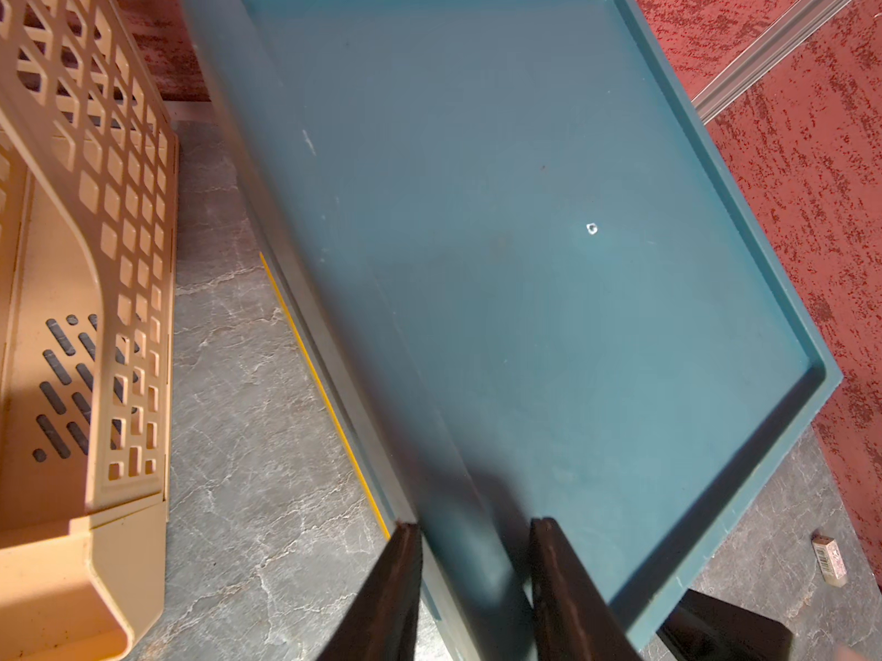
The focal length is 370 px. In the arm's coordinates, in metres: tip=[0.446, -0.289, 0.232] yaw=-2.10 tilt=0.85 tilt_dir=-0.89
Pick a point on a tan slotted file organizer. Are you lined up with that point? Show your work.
Tan slotted file organizer: at (66, 287)
Going straight down, the gripper lands at: (476, 537)
Error right in the image ~ -0.208 m
Error up in the image ~ 0.119 m
Image right, in the arm's axes = (cos(yaw), sin(yaw)) = (cos(-2.10), sin(-2.10)) = (-0.505, -0.863)
Image up, in the arm's axes = (-sin(yaw), cos(yaw)) = (0.863, -0.505)
Move = error right * image right + error up * image up = -0.208 * (-0.505, -0.863) + 0.119 * (0.863, -0.505) = (0.208, 0.119) m
New position = tip + move = (0.446, -0.289) + (0.208, 0.119) = (0.654, -0.170) m
Distance to move = sqrt(0.208**2 + 0.119**2) = 0.240 m
Lined up (within 0.02 m)? 0.240 >= 0.02, so no
